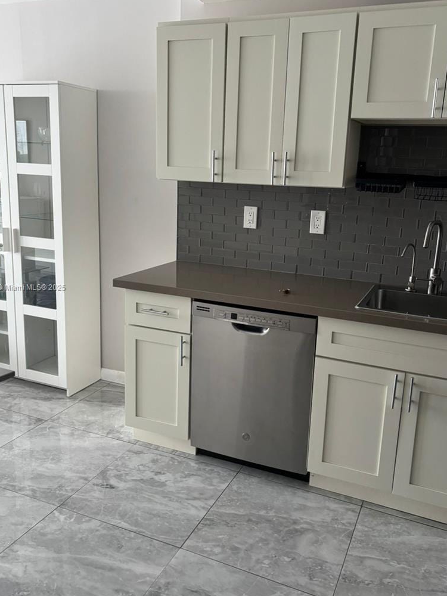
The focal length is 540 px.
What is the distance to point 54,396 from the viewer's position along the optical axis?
364 cm

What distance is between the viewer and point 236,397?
269 centimetres

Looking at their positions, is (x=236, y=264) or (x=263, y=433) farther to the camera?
(x=236, y=264)

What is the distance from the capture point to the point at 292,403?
8.44 ft

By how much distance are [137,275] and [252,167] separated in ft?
2.72

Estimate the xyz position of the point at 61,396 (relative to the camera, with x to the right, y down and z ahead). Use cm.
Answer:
(-108, 65, 364)

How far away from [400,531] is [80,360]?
2235mm

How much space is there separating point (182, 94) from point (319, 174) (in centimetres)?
85

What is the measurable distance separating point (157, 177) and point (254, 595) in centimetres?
206

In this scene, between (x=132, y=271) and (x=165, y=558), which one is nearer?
(x=165, y=558)

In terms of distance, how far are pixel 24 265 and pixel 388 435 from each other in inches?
98.6

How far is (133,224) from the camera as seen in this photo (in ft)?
11.7

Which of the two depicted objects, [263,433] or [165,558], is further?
[263,433]

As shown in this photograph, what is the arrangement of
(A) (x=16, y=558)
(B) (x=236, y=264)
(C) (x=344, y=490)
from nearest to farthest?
(A) (x=16, y=558)
(C) (x=344, y=490)
(B) (x=236, y=264)

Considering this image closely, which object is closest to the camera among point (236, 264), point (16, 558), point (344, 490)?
point (16, 558)

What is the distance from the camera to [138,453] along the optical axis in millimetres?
2954

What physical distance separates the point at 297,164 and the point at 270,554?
69.1 inches

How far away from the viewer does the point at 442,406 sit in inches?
90.5

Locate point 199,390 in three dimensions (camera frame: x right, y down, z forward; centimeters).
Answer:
(-12, 47, 278)

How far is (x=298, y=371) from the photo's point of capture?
2.52 metres

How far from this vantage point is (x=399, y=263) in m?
2.83

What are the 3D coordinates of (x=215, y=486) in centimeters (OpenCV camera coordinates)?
(-4, 92, 267)

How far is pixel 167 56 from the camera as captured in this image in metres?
2.81
